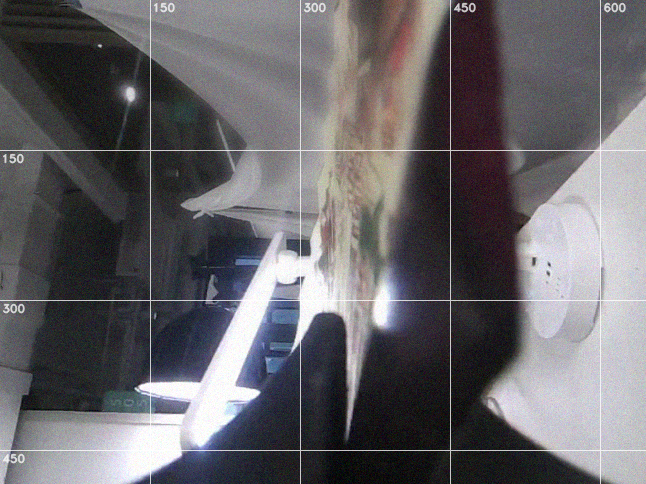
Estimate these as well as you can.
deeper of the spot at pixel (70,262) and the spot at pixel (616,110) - the spot at pixel (70,262)
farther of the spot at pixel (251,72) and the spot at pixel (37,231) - the spot at pixel (37,231)
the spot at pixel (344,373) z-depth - 0.1 meters
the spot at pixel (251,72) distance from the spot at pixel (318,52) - 0.2 meters
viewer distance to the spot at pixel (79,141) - 4.5 meters
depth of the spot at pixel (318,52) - 1.7 meters
